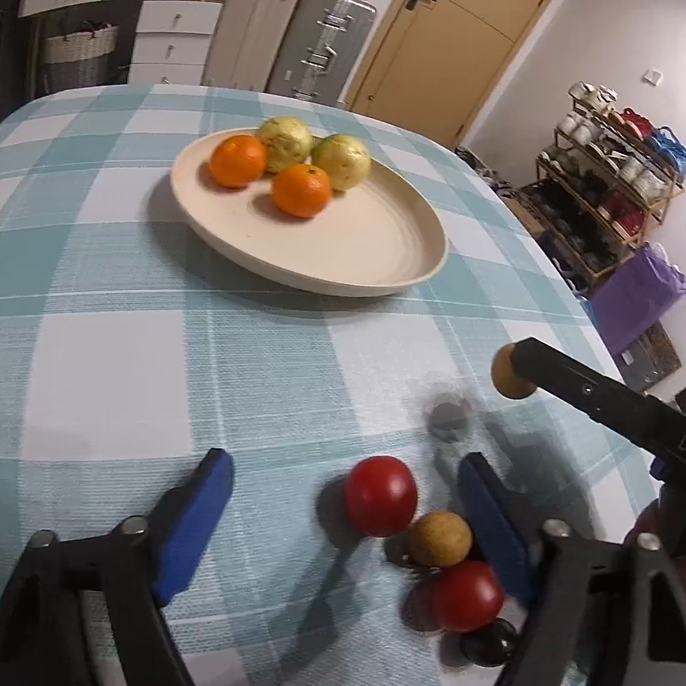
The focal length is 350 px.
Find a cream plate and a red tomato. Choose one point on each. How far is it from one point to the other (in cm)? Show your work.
Cream plate: at (377, 239), depth: about 28.0 cm
Red tomato: at (380, 491), depth: about 13.2 cm
Difference in the image plane: about 15.1 cm
Depth difference = 28.0 - 13.2 = 14.8 cm
Straight-line distance = sqrt(difference in the image plane^2 + depth difference^2) = sqrt(15.1^2 + 14.8^2) = 21.1 cm
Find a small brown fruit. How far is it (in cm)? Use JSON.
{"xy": [441, 537], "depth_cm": 14.2}
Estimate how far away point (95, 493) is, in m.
0.117
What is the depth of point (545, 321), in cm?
34.5
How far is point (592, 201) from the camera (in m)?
1.440
